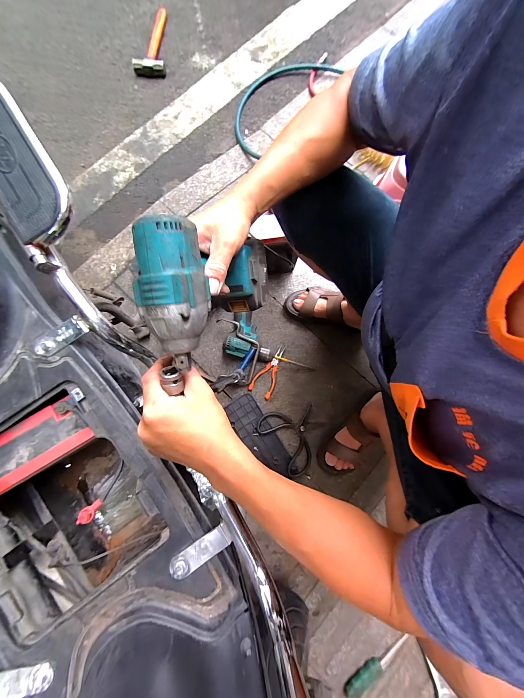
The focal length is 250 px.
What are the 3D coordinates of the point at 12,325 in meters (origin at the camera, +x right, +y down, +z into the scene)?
(-0.338, -0.033, 0.322)

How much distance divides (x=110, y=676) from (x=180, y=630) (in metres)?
0.073

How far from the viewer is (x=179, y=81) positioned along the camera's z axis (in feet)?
2.965

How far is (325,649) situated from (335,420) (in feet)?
1.642

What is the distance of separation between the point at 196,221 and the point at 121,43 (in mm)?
1337

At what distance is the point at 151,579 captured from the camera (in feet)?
1.082

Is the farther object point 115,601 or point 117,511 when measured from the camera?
point 117,511

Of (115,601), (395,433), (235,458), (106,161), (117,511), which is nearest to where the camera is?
(235,458)

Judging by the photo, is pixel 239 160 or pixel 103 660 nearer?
pixel 103 660

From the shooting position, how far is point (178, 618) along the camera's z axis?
0.320 m

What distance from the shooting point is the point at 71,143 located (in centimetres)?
83.0

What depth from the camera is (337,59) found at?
3.133 feet

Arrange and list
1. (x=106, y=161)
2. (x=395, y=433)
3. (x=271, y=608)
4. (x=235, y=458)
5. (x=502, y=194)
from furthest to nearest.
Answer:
(x=106, y=161) > (x=395, y=433) > (x=271, y=608) > (x=235, y=458) > (x=502, y=194)

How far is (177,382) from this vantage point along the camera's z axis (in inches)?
10.18

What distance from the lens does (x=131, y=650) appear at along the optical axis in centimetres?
28.6

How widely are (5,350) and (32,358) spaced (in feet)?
0.115

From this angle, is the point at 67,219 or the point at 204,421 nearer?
the point at 204,421

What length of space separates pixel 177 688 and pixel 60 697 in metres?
0.184

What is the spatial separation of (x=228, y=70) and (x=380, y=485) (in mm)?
1529

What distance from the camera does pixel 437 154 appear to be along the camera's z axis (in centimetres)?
21.0

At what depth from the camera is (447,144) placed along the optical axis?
0.665 ft

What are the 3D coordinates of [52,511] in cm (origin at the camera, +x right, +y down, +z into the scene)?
(-36.3, 27.8, 43.2)

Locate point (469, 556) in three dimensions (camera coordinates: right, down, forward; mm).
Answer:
(157, 157, 203)
